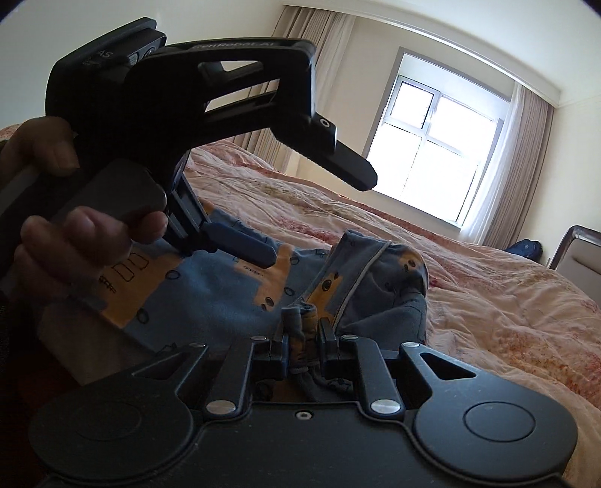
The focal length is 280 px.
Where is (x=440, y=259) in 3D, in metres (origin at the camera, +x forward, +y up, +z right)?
(0.488, -0.001, 0.258)

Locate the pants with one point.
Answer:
(225, 296)

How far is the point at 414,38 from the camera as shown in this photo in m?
2.153

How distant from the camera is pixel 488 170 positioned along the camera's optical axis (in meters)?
2.435

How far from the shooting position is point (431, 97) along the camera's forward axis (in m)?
2.927

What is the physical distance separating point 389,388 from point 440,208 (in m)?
3.686

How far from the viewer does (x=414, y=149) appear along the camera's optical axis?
10.315ft

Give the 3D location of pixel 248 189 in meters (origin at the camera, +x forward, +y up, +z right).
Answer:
(0.475, 0.121, -0.097)

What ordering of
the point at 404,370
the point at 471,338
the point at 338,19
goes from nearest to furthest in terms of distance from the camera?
the point at 404,370, the point at 471,338, the point at 338,19

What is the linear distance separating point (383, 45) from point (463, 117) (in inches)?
55.48

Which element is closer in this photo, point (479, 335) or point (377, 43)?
point (479, 335)

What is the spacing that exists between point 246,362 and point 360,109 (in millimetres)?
3021

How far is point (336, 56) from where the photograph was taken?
2360mm

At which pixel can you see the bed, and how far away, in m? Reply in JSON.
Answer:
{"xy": [506, 300], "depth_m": 0.392}

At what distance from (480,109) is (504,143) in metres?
0.879

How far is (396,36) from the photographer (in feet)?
7.227

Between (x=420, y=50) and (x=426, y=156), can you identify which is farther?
(x=426, y=156)

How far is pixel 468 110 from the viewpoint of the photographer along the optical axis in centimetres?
281.8

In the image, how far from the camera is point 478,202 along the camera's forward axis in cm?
249.5
